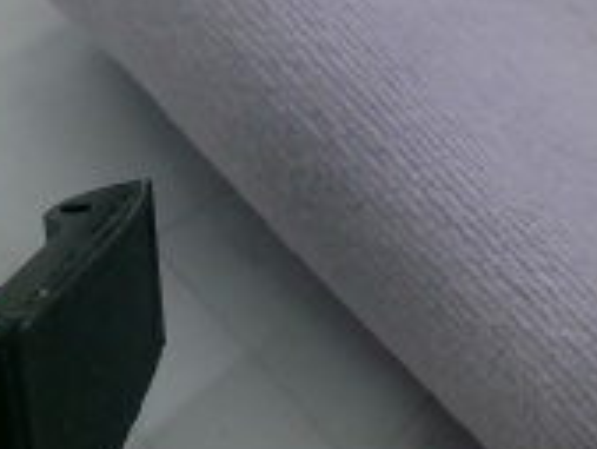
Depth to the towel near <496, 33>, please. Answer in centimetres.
10.1 centimetres

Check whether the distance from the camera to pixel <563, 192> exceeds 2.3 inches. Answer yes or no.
yes

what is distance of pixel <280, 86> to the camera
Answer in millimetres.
100 millimetres

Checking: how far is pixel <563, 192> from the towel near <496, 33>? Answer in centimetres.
2.5 centimetres

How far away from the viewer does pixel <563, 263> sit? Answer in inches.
3.3 inches

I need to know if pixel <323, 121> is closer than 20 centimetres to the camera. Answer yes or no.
yes

